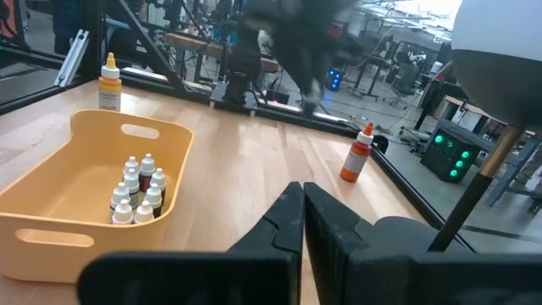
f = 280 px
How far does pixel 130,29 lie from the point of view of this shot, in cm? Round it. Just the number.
66
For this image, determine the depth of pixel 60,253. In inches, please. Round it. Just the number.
8
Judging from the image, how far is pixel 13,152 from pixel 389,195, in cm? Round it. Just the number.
60
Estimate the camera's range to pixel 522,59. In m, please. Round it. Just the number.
0.21
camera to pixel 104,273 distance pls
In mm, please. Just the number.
35
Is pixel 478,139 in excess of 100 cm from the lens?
Yes
